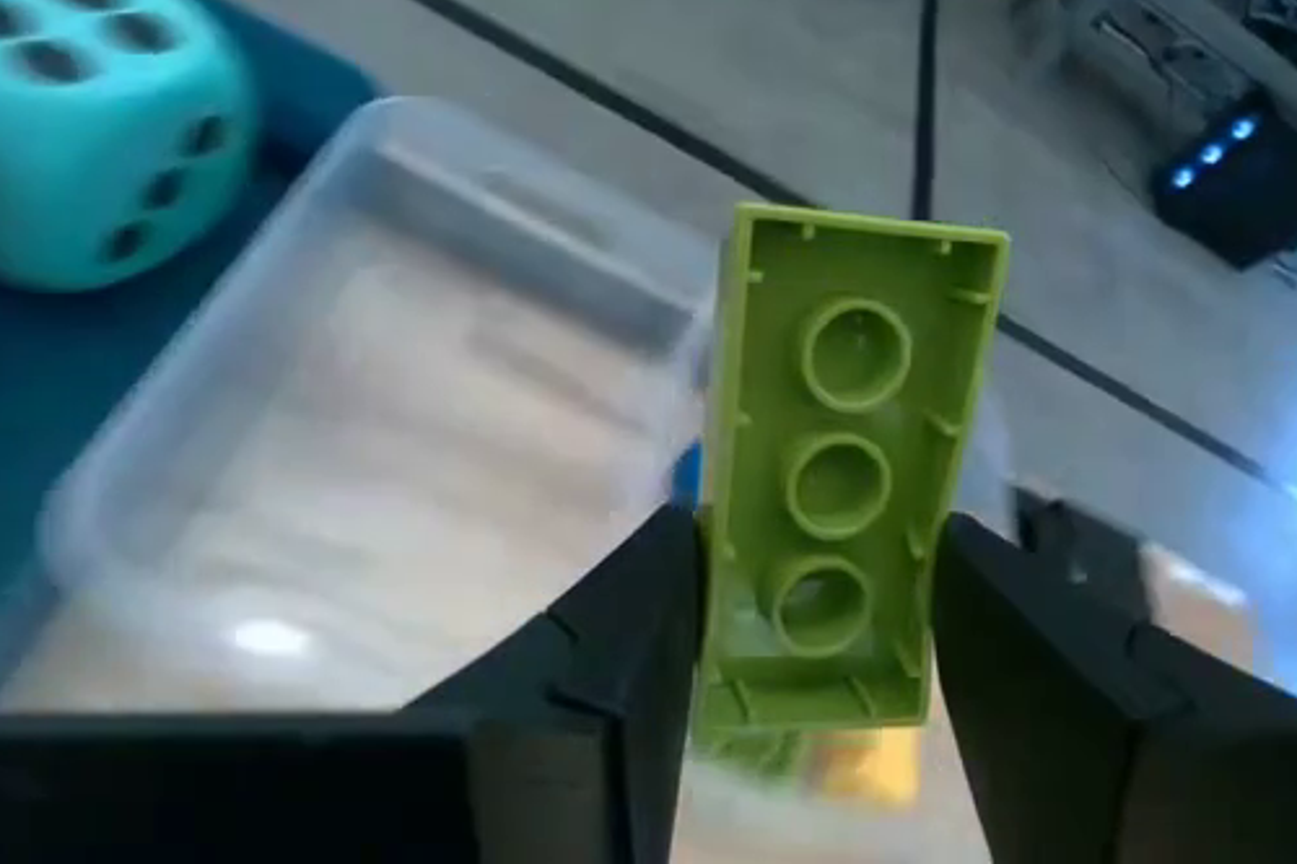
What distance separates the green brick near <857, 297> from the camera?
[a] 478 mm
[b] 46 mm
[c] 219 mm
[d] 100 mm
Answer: d
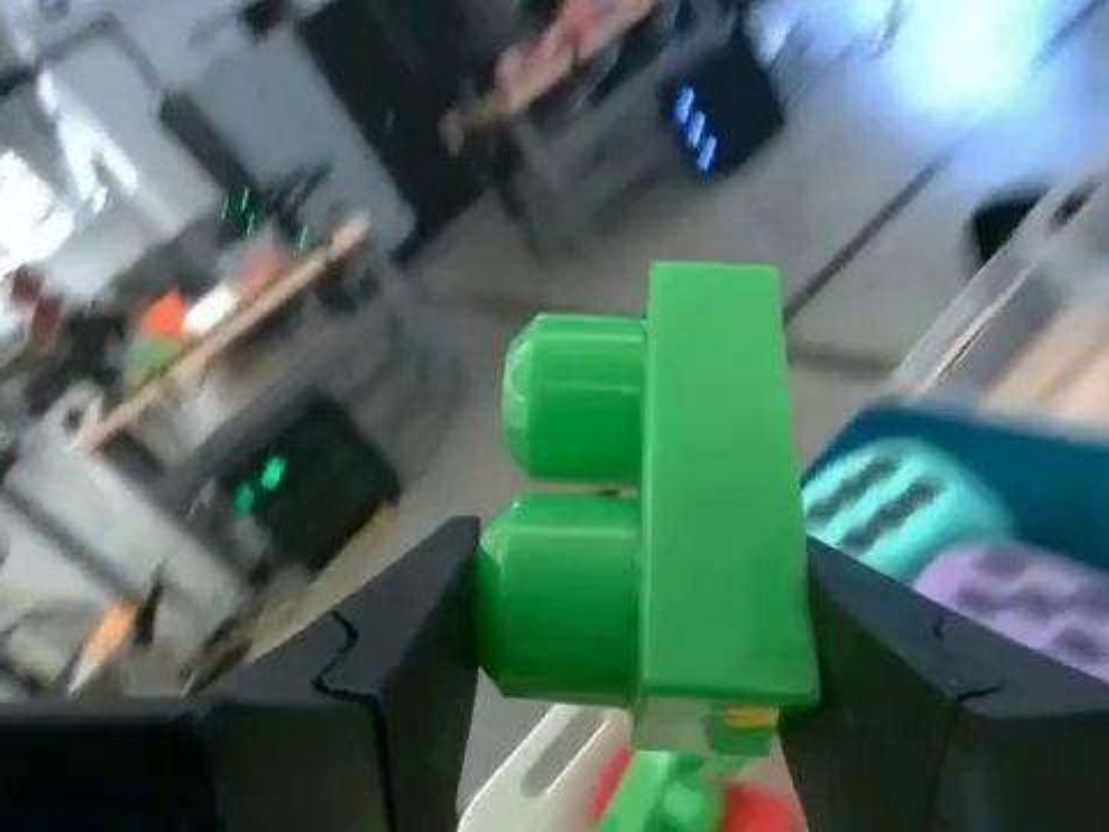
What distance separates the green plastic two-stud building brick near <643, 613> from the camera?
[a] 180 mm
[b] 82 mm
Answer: b
